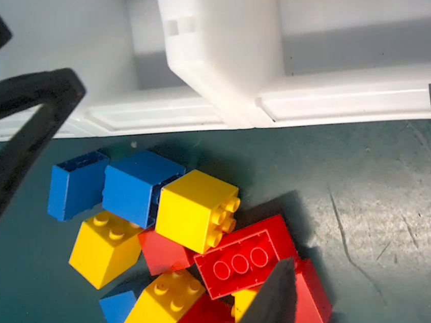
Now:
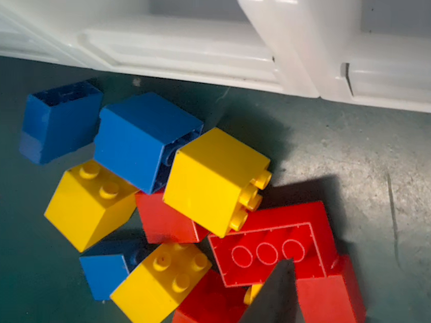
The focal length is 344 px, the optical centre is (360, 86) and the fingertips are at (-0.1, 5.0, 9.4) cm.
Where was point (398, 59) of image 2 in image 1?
[294, 88]
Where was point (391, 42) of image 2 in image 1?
[299, 78]
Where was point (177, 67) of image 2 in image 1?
[155, 124]
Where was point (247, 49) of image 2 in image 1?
[197, 100]
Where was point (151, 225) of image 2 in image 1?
[153, 260]
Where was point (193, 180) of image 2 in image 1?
[174, 210]
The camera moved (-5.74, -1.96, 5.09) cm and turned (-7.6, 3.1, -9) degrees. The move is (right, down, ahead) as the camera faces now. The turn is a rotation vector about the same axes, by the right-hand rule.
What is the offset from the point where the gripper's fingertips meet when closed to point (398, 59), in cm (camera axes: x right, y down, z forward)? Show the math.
In image 1: (294, 88)
Lens distortion: small
With the camera's turn undone = (294, 88) rotated by (7.6, -3.1, 9) degrees = (278, 30)
Disparity in x = 278 - 398 = -120 px
Pixels from centre = 278 - 360 = -82 px
Depth = (focal length * move right - pixels from centre * move ahead) / disparity = (344 * (-5.74) - (-82) * 5.09) / (-120) = (-1974.56 - (-417.38)) / (-120) = -1557.18 / (-120) = 13.0 cm
Right of the camera = (x - centre x) * depth / focal length = (398 - 360) * 13.0 / 344 = 1.4 cm
Down from the camera = (y - centre y) * depth / focal length = (59 - 86) * 13.0 / 344 = -1.0 cm
From the fingertips = (right, down, depth) - fingertips = (1.4, -1.0, 13.0) - (-0.1, 5.0, 9.4) = (1.5, -6.0, 3.6) cm
Between the fingers? no
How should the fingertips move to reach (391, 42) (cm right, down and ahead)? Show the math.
In image 1: (299, 78)
Lens distortion: small
With the camera's turn undone = (299, 78) rotated by (7.6, -3.1, 9) degrees = (284, 21)
Disparity in x = 284 - 391 = -107 px
Pixels from centre = 284 - 360 = -76 px
Depth = (focal length * move right - pixels from centre * move ahead) / disparity = (344 * (-5.74) - (-76) * 5.09) / (-107) = (-1974.56 - (-386.84)) / (-107) = -1587.72 / (-107) = 14.8 cm
Right of the camera: about 1.4 cm
Down from the camera: about -1.7 cm
From the fingertips = (right, down, depth) - fingertips = (1.4, -1.7, 14.8) - (-0.1, 5.0, 9.4) = (1.5, -6.7, 5.4) cm
Between the fingers? no
